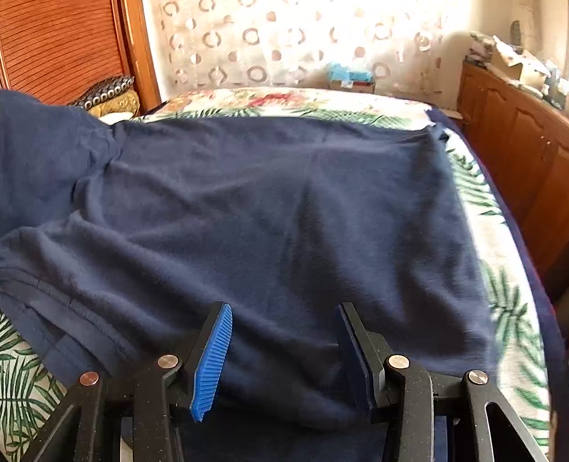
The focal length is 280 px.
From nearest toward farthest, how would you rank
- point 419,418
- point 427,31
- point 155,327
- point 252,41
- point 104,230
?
point 419,418 → point 155,327 → point 104,230 → point 427,31 → point 252,41

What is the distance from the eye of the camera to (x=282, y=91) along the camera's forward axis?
4.227 ft

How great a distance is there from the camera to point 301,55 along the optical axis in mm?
1681

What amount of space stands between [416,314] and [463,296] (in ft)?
0.087

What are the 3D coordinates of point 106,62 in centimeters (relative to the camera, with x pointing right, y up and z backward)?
(-80.2, 77.1, -89.6)

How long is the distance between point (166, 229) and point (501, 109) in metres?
1.687

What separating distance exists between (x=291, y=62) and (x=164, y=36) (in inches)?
40.94

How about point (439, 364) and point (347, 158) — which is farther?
point (347, 158)

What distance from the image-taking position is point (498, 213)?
0.179m

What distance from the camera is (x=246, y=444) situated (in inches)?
3.80

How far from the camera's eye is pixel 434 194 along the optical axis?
0.169m

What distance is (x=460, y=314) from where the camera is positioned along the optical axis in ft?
0.344

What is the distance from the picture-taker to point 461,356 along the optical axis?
0.312 feet

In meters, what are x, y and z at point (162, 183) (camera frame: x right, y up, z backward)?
(-0.101, 0.040, -0.215)

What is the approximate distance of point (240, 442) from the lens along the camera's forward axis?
98 millimetres

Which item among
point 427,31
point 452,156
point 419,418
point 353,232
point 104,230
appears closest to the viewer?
point 419,418

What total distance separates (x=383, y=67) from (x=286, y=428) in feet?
6.707

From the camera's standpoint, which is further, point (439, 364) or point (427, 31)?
point (427, 31)

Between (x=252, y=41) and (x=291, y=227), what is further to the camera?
(x=252, y=41)

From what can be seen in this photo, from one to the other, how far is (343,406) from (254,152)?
0.667 ft

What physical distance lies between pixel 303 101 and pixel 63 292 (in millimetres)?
1214

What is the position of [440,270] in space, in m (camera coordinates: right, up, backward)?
(0.080, -0.020, -0.127)

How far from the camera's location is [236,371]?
4.53 inches
